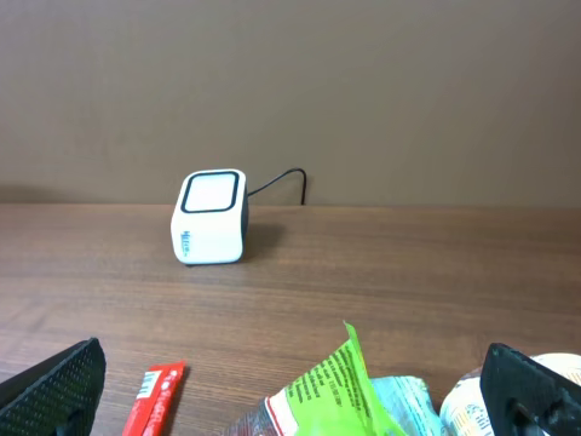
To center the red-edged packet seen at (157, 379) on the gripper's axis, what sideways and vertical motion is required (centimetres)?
Left by 11.4 cm and down by 18.9 cm

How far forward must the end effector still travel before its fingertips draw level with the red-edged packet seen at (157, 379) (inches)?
6.7 in

